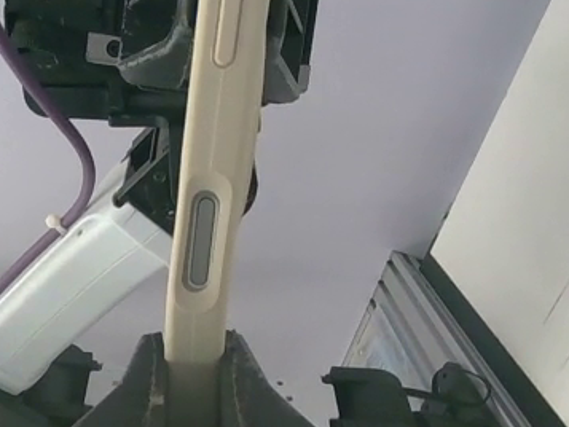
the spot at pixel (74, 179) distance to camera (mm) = 697
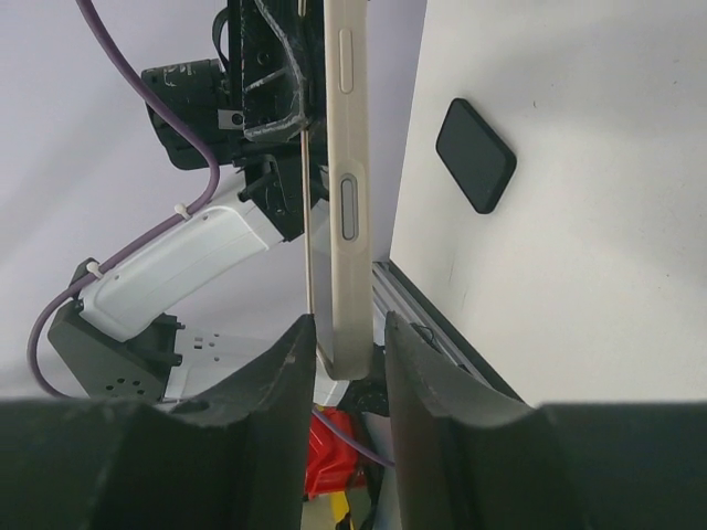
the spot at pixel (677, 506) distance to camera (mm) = 29
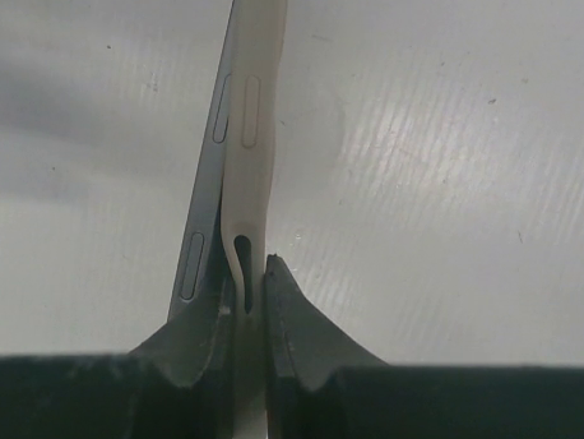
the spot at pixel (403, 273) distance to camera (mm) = 260
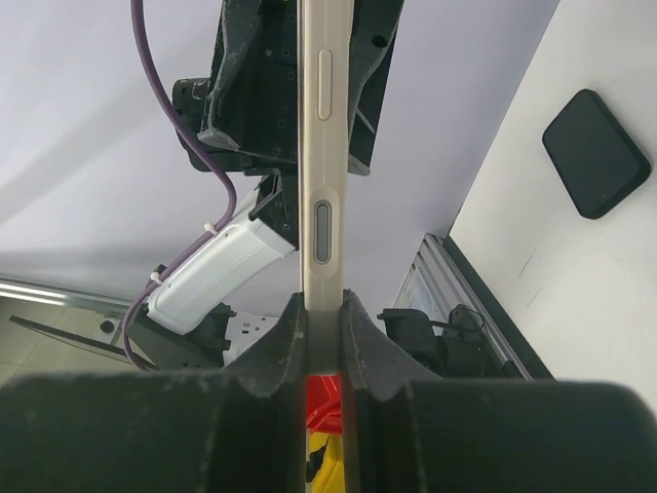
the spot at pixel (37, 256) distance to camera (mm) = 753
